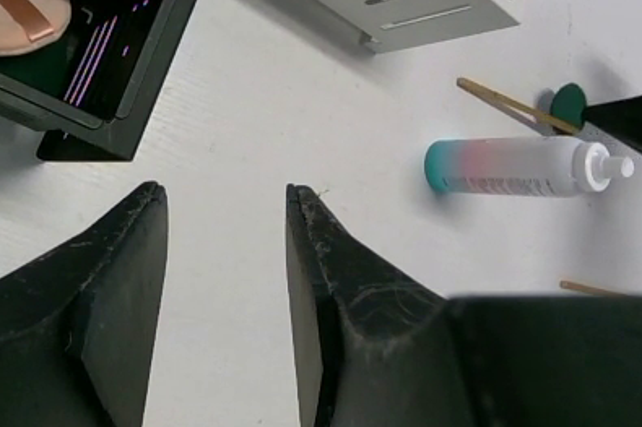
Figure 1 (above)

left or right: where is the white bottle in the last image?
Right
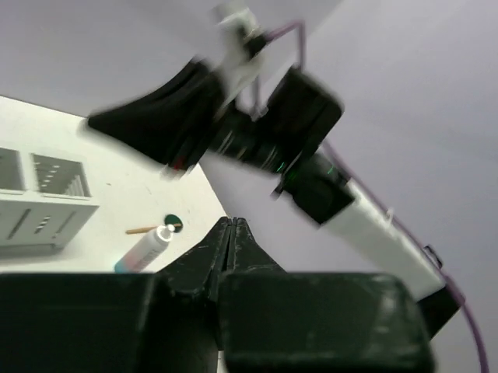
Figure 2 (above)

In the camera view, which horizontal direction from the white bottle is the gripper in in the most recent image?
Right
